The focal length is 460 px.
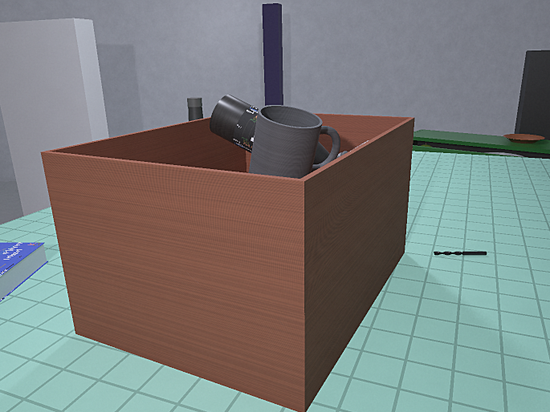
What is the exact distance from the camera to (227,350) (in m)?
0.44

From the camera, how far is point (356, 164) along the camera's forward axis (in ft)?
1.51

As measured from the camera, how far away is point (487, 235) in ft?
2.67

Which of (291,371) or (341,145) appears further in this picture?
(341,145)

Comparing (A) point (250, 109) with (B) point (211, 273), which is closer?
(B) point (211, 273)

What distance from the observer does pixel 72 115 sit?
2.27 m

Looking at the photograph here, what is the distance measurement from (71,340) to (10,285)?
18.5 cm

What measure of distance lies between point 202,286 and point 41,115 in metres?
2.29

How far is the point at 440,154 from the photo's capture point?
1.48 metres

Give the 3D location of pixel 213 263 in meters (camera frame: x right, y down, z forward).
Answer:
(-0.056, 0.052, 0.415)

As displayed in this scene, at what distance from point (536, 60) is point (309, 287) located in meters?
1.99

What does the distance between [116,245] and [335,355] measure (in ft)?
0.83

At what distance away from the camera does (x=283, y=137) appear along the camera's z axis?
50.2 centimetres

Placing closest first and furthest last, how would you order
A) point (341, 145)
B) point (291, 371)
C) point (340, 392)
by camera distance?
point (291, 371)
point (340, 392)
point (341, 145)

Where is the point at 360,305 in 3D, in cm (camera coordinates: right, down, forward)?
(10.3, 11.9, 54.4)

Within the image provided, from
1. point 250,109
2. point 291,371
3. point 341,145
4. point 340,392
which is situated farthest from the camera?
point 341,145

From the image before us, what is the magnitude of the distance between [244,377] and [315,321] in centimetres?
9.3

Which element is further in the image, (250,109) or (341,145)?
(341,145)

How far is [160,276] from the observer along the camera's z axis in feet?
1.48

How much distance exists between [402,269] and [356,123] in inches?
9.35

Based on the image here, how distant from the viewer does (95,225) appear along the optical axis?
476 millimetres

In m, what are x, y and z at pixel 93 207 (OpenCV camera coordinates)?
(-0.184, 0.001, 0.469)

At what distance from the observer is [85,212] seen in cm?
47.8
